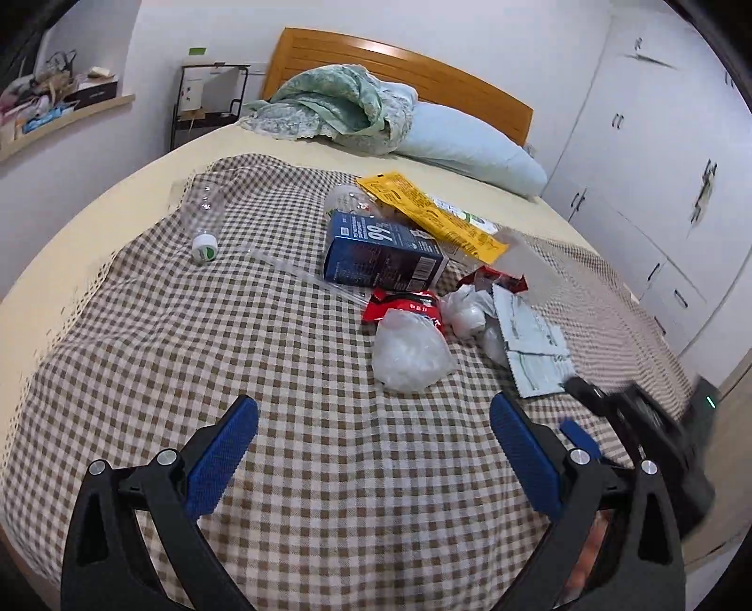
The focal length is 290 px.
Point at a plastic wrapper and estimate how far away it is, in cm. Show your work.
Position in the image: (411, 357)
Edges: (384, 315), (427, 386)
Size in pixels = √((427 - 384)² + (386 - 315)²) = 83 px
True size ≈ 6.9 cm
Distance = focal length × true size / size in pixels = 290 × 6.9 / 83 = 24.1 cm
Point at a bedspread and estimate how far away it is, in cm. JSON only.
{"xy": [364, 495], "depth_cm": 16.5}
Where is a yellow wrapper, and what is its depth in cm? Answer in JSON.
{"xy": [393, 189], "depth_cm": 37.7}
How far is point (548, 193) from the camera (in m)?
1.909
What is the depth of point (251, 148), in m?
0.662
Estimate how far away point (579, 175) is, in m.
1.570
